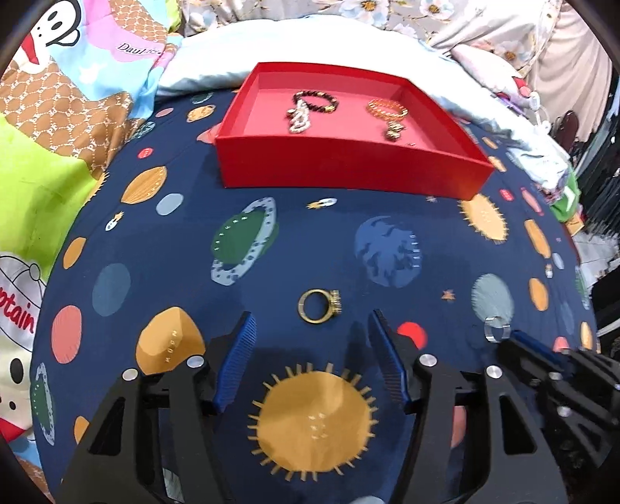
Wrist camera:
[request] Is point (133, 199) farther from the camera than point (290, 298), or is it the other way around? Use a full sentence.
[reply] Seen from the camera, of point (133, 199) and point (290, 298) the further one is point (133, 199).
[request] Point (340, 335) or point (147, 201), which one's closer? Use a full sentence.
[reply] Of point (340, 335) and point (147, 201), the one nearer the lens is point (340, 335).
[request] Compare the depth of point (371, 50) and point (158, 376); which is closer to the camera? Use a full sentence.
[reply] Between point (371, 50) and point (158, 376), the one closer to the camera is point (158, 376).
